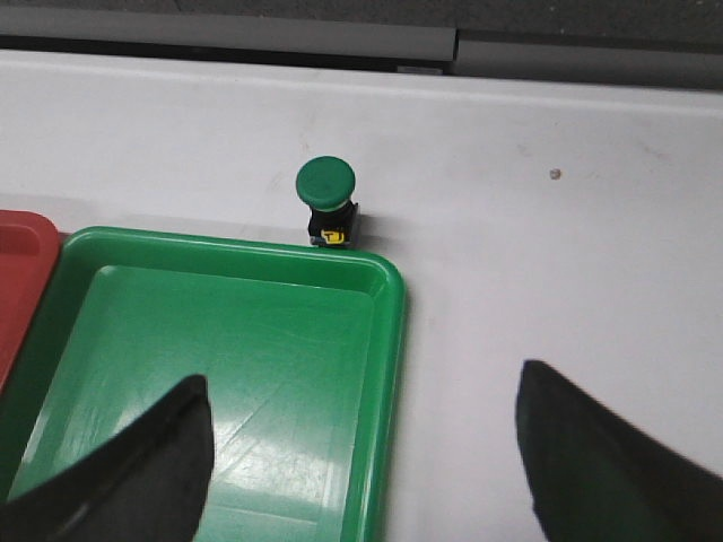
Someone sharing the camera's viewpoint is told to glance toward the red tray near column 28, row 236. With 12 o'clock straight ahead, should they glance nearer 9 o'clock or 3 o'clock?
9 o'clock.

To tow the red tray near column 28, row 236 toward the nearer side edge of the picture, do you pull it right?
No.

